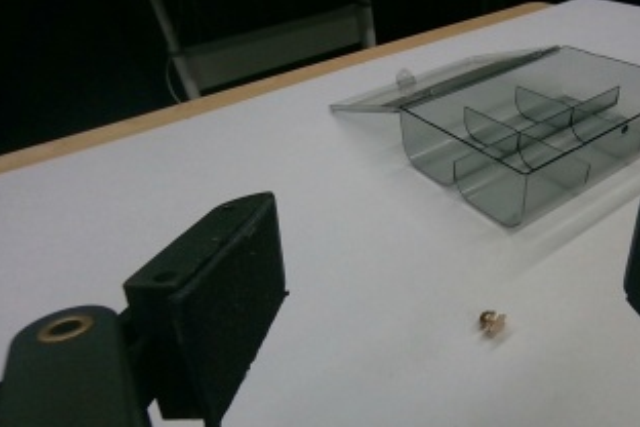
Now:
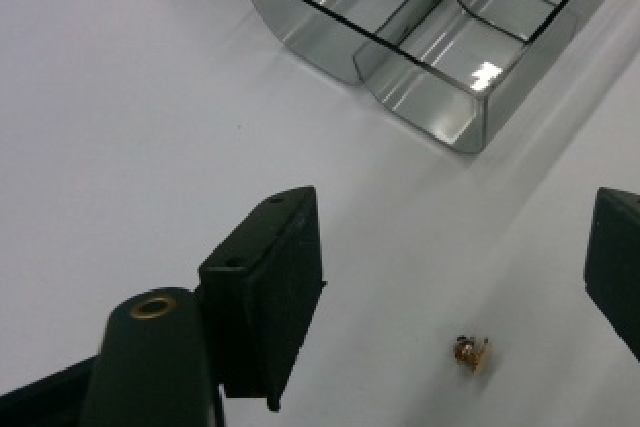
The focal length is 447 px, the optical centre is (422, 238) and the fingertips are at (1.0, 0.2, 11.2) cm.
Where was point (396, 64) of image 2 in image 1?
[485, 173]
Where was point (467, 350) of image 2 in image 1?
[489, 317]
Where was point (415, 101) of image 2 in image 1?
[485, 193]
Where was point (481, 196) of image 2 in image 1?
[514, 251]
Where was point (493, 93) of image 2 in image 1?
[533, 173]
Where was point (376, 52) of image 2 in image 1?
[475, 160]
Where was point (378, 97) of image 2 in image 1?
[462, 191]
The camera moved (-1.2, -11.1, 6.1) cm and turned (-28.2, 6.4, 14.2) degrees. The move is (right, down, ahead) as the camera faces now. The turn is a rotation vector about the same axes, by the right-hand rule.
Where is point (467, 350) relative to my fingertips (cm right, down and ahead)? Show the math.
Same point in image 1: (489, 317)
Lens distortion: small
Corrected for the turn = (489, 317) rotated by (28.2, -6.4, -14.2) degrees = (429, 80)
Shift in y = 80 - 350 = -270 px
Pixels from centre = 80 - 238 = -158 px
Depth = (focal length · move down - pixels from centre · move ahead) / shift = (447 · (-11.1) - (-158) · 6.1) / (-270) = (-4961.7 - (-963.8)) / (-270) = -3997.9 / (-270) = 14.8 cm
Right of the camera = (x - centre x) · depth / focal length = (467 - 422) · 14.8 / 447 = 1.5 cm
Down from the camera = (y - centre y) · depth / focal length = (350 - 238) · 14.8 / 447 = 3.7 cm
Offset = (right, down, depth) - fingertips = (1.5, 3.7, 14.8) - (1.0, 0.2, 11.2) = (0.5, 3.5, 3.6) cm
Is that point where the fingertips would close? no
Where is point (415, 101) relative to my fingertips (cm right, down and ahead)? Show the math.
Same point in image 1: (485, 193)
Lens distortion: small
Corrected for the turn = (485, 193) rotated by (28.2, -6.4, -14.2) degrees = (395, -71)
Shift in y = -71 - 101 = -172 px
Pixels from centre = -71 - 238 = -309 px
Depth = (focal length · move down - pixels from centre · move ahead) / shift = (447 · (-11.1) - (-309) · 6.1) / (-172) = (-4961.7 - (-1884.9)) / (-172) = -3076.8 / (-172) = 17.9 cm
Right of the camera = (x - centre x) · depth / focal length = (415 - 422) · 17.9 / 447 = -0.3 cm
Down from the camera = (y - centre y) · depth / focal length = (101 - 238) · 17.9 / 447 = -5.5 cm
Offset = (right, down, depth) - fingertips = (-0.3, -5.5, 17.9) - (1.0, 0.2, 11.2) = (-1.3, -5.7, 6.7) cm
Is that point where the fingertips would close? no
